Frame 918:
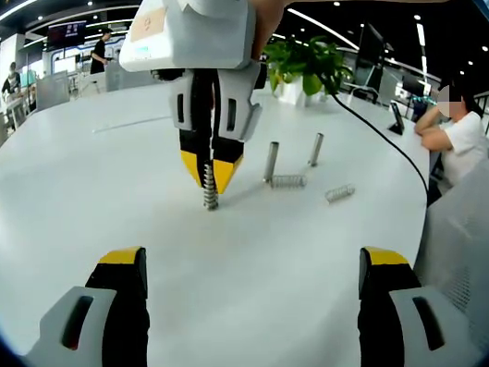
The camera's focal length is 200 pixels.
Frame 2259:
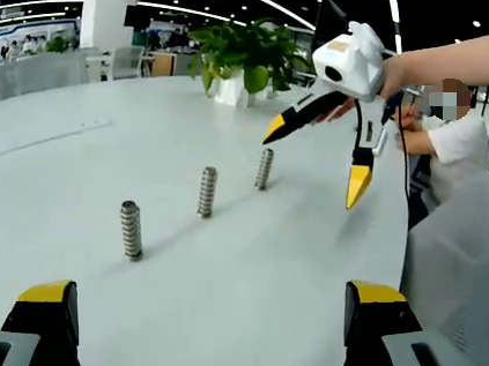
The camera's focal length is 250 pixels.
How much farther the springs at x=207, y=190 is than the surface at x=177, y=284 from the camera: 7 cm.
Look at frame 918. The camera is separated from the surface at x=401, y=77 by 338 cm.
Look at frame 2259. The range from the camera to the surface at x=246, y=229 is 26 cm.
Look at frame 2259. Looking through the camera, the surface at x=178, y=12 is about 491 cm away.
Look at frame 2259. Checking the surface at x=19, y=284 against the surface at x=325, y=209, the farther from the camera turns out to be the surface at x=325, y=209.
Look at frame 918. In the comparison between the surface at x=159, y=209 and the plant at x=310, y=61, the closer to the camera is the surface at x=159, y=209.
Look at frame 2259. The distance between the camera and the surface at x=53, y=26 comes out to 336 cm.
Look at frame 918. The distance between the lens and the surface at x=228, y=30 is 8 cm.
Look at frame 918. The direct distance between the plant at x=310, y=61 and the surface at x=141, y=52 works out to 66 cm.
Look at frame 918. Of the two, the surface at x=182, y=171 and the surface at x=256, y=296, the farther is the surface at x=182, y=171.
